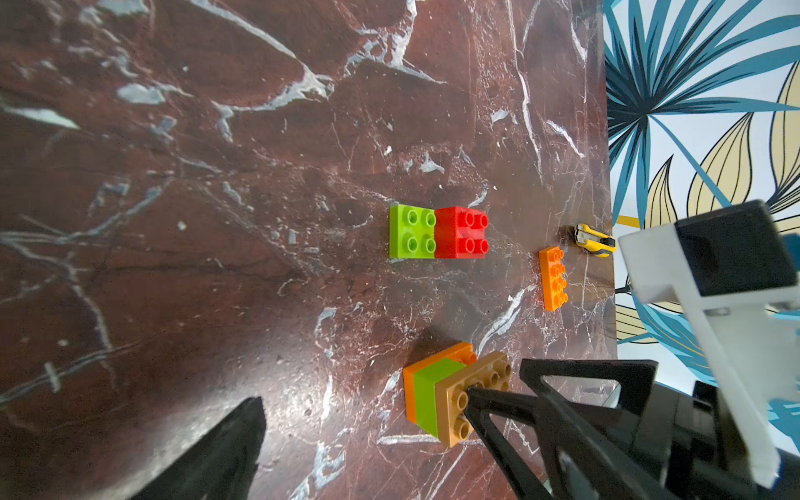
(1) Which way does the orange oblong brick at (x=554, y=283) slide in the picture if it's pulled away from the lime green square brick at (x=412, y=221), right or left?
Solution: right
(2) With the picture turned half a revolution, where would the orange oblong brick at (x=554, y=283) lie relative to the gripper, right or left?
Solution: left
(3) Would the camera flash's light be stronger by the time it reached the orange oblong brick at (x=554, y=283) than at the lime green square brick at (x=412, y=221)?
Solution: no
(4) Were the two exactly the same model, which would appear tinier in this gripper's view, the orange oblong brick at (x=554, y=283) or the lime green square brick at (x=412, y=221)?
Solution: the orange oblong brick
